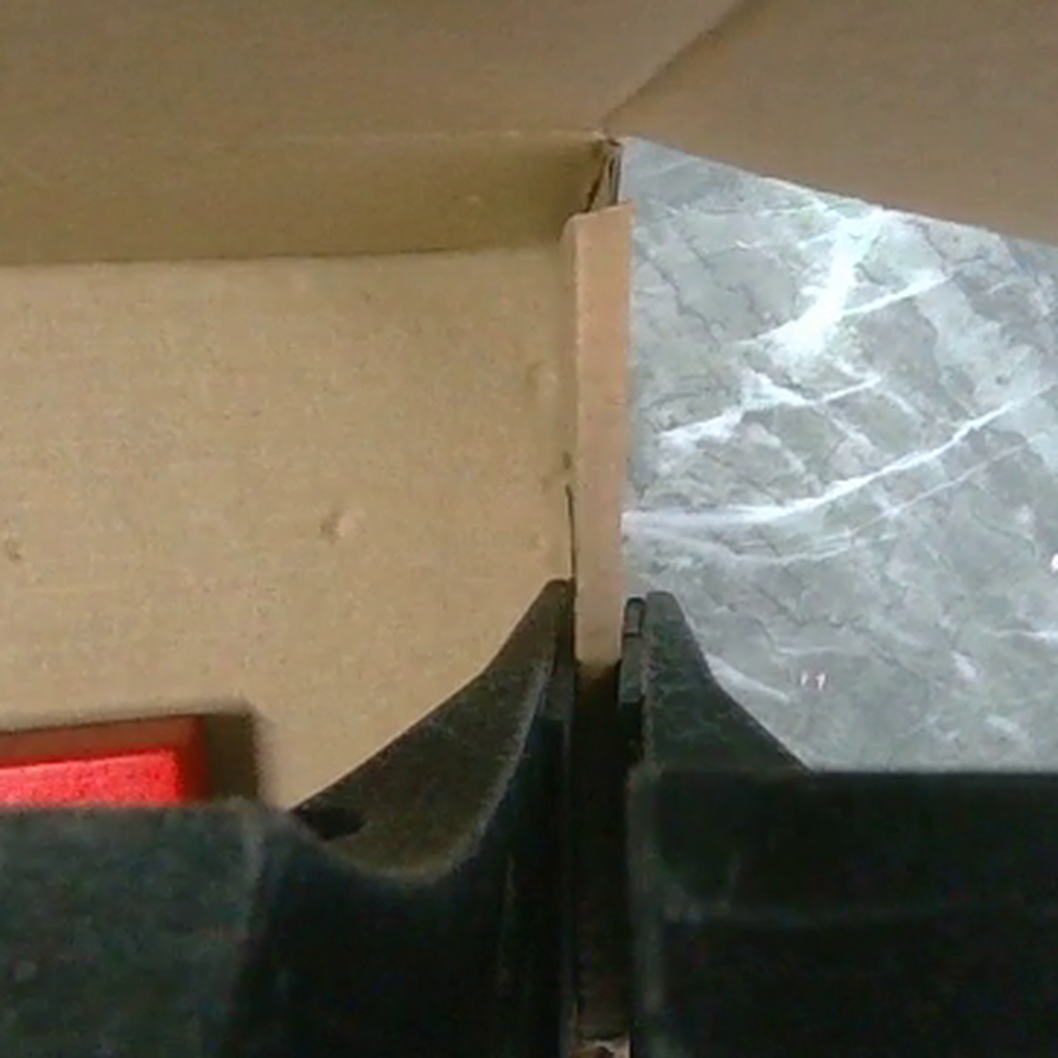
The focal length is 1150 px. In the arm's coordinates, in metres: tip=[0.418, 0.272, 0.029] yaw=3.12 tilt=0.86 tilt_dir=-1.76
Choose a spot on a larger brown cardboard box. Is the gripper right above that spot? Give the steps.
Larger brown cardboard box: at (167, 240)
Where the gripper would land: (612, 582)
Error right in the image: about -0.058 m
Error up in the image: about 0.046 m
Image right, in the arm's axes = (cos(yaw), sin(yaw)) = (cos(3.12), sin(3.12)) = (-1.000, 0.022)
Image up, in the arm's axes = (-sin(yaw), cos(yaw)) = (-0.022, -1.000)
Move = error right * image right + error up * image up = -0.058 * (-1.000, 0.022) + 0.046 * (-0.022, -1.000) = (0.057, -0.047) m
Target = tip + move = (0.418, 0.272) + (0.057, -0.047) = (0.475, 0.225) m
Distance to move = sqrt(0.057^2 + (-0.047)^2) = 0.074 m
Lined up (within 0.02 m)? 0.074 >= 0.02, so no
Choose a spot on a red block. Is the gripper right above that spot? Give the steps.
Red block: at (150, 759)
Where the gripper would land: (612, 582)
Error right in the image: about -0.062 m
Error up in the image: about -0.019 m
Image right, in the arm's axes = (cos(yaw), sin(yaw)) = (cos(3.12), sin(3.12)) = (-1.000, 0.022)
Image up, in the arm's axes = (-sin(yaw), cos(yaw)) = (-0.022, -1.000)
Move = error right * image right + error up * image up = -0.062 * (-1.000, 0.022) + (-0.019) * (-0.022, -1.000) = (0.062, 0.018) m
Target = tip + move = (0.418, 0.272) + (0.062, 0.018) = (0.480, 0.290) m
Distance to move = sqrt(0.062^2 + 0.018^2) = 0.065 m
Lined up (within 0.02 m)? 0.065 >= 0.02, so no
